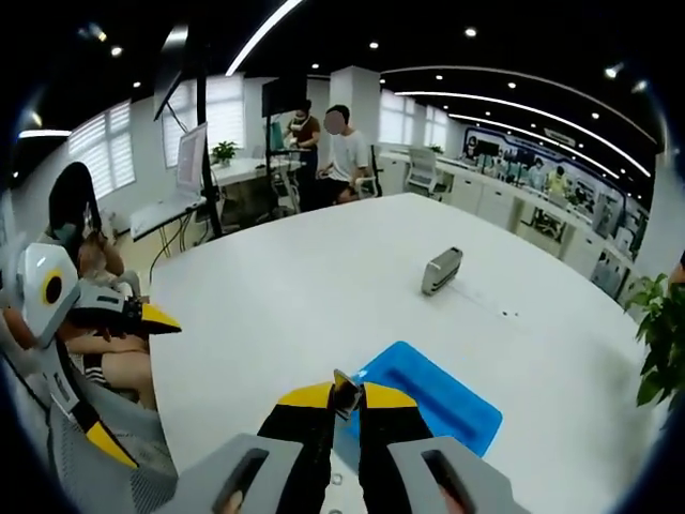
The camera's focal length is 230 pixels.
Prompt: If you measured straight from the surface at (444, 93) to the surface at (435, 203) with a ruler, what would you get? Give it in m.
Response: About 4.23 meters, straight-line.

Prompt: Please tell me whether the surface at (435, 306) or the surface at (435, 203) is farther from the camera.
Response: The surface at (435, 203), it's more distant.

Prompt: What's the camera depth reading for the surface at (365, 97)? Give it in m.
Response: I'd estimate 2.86 meters.

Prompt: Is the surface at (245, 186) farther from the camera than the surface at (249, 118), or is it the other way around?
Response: It's the surface at (249, 118).

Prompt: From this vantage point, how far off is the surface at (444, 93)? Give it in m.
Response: Looks like 3.14 meters.

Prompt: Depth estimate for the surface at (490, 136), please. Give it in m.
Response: I'd estimate 4.30 meters.

